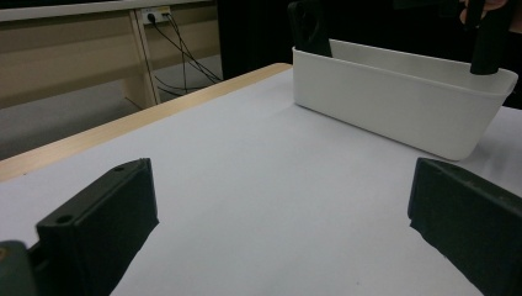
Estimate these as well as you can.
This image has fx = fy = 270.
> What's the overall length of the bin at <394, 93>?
26 centimeters.
